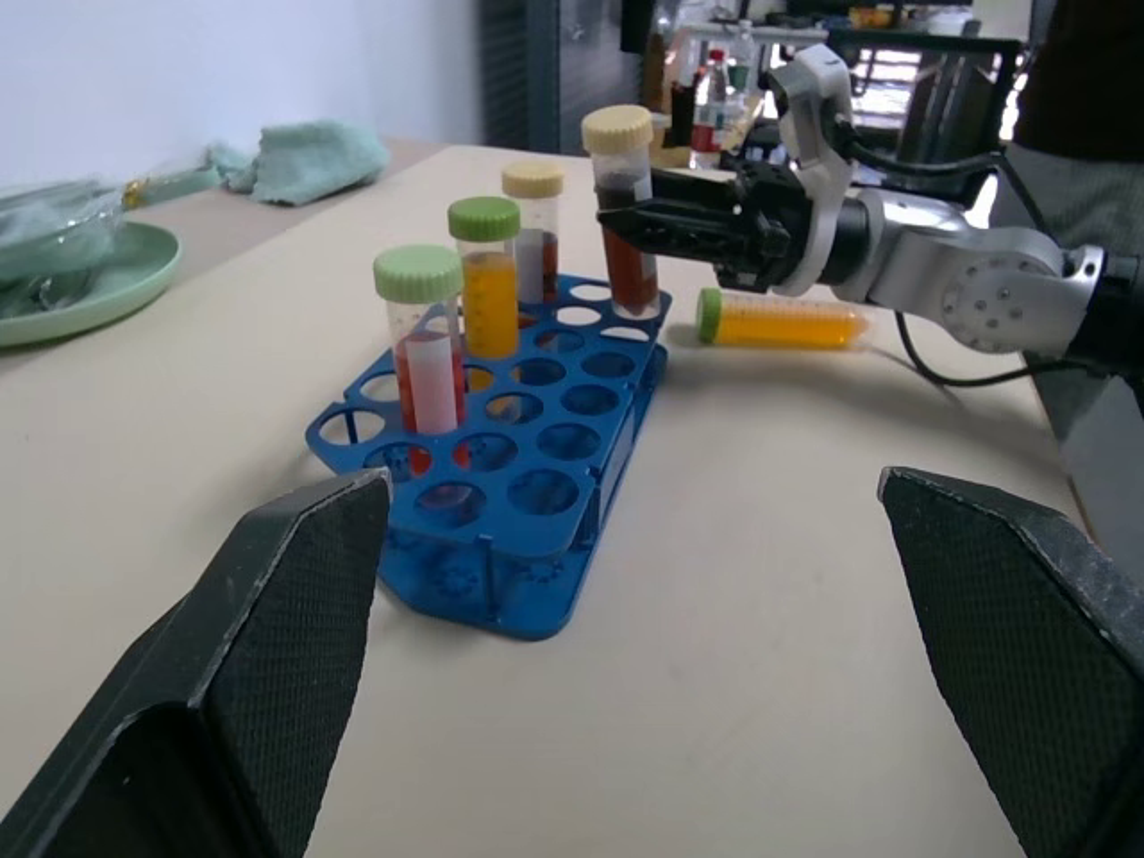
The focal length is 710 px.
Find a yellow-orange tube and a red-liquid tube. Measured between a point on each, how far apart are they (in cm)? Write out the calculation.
Yellow-orange tube: pixel (780, 319), depth ≈ 46.3 cm
Red-liquid tube: pixel (426, 349), depth ≈ 28.2 cm
Offset in the image plane ≈ 19.9 cm
Depth offset = 46.3 − 28.2 = 18.1 cm
Distance = √(offset in the image plane² + depth offset²) = √(19.9² + 18.1²) = 26.9 cm
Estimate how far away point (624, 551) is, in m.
0.308
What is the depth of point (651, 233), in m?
0.364
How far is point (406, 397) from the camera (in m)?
0.296
